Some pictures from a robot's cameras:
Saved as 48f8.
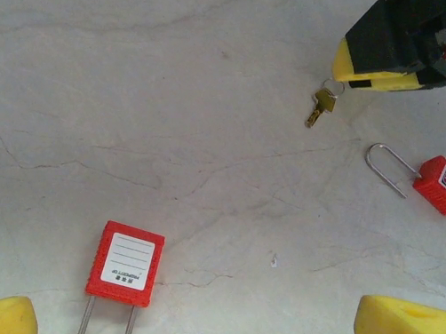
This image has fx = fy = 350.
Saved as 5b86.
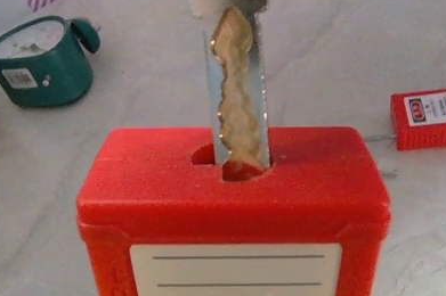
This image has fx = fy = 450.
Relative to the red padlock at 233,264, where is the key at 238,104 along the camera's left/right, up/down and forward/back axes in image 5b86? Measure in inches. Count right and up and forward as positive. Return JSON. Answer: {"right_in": 0.0, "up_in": 0.8, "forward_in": 0.1}
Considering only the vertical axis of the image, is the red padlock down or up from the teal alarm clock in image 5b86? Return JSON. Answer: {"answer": "down"}
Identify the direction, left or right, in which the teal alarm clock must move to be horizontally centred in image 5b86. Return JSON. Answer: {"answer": "right"}
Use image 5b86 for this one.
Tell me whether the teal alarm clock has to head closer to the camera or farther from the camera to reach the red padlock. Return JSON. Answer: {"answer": "closer"}
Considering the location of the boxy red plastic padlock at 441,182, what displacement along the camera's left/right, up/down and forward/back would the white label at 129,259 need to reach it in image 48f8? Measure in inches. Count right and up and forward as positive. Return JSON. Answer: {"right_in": 10.6, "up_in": 1.9, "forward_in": 4.3}
